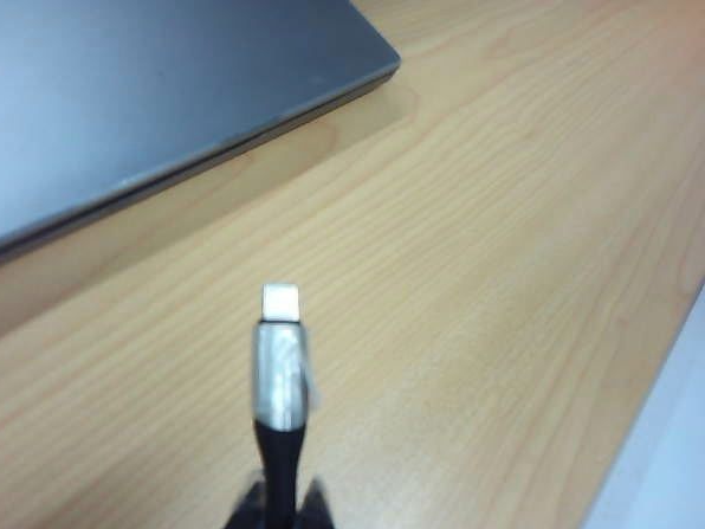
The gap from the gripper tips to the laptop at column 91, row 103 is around 14.9 centimetres.
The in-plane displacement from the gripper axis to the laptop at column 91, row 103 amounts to 7.4 centimetres to the left and 4.5 centimetres up.
